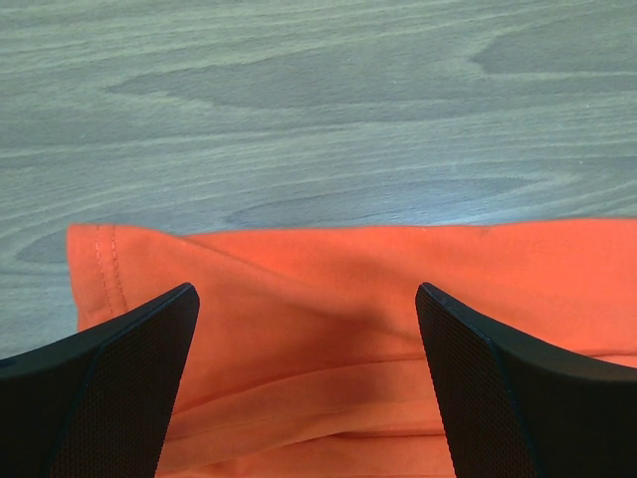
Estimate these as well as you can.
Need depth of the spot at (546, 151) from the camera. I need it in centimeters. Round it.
approximately 21 cm
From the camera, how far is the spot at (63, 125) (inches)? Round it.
approximately 7 in
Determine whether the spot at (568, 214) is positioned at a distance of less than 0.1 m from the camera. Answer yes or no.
no
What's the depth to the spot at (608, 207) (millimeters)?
approximately 206 mm
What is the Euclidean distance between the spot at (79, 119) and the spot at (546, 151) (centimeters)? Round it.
approximately 24 cm
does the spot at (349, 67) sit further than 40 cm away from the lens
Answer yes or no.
no
